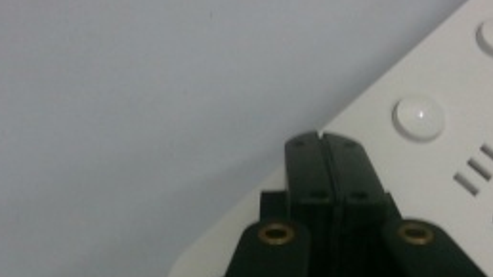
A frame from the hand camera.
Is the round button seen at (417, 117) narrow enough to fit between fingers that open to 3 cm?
Yes
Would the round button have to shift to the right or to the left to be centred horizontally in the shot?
Left
